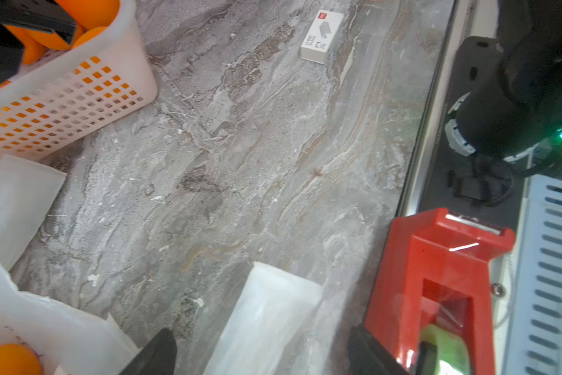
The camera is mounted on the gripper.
> Were the red tape dispenser moved across to the gripper's other side, would it appear right of the gripper in the image?
A: yes
B: no
B
> Suppose a robot must pull the red tape dispenser, not push it, so it ends up further off-centre in the image. Which side of the red tape dispenser should the gripper hold, left or right?
A: right
B: left
A
